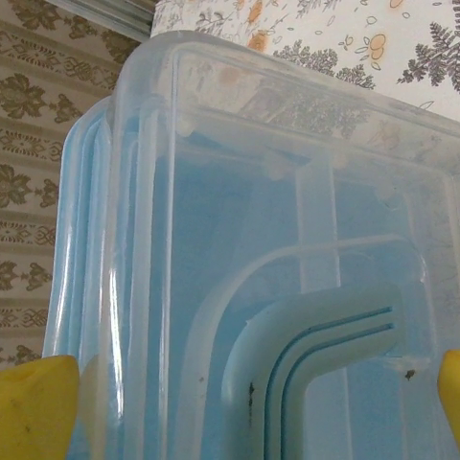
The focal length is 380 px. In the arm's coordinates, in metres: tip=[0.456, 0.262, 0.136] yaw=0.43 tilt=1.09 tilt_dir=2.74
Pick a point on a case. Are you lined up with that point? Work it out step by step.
Case: at (237, 192)
Where the gripper would land if lowered straight down: (262, 372)
Offset right in the picture ~ 0.008 m (measured in the arm's xy plane; from this camera angle, the point appears left of the landing spot)
Offset up in the picture ~ 0.042 m
Picture right, in the arm's axes = (cos(yaw), sin(yaw)) = (cos(0.43), sin(0.43)) = (0.909, 0.417)
Picture up, in the arm's axes = (-sin(yaw), cos(yaw)) = (-0.417, 0.909)
Move = offset right * picture right + offset up * picture up = 0.008 * (0.909, 0.417) + 0.042 * (-0.417, 0.909) = (-0.010, 0.042) m
Goal = tip + move = (0.456, 0.262) + (-0.010, 0.042) = (0.446, 0.304) m
Distance to move = sqrt((-0.010)**2 + 0.042**2) = 0.043 m
Lined up (within 0.02 m)? 0.043 >= 0.02, so no
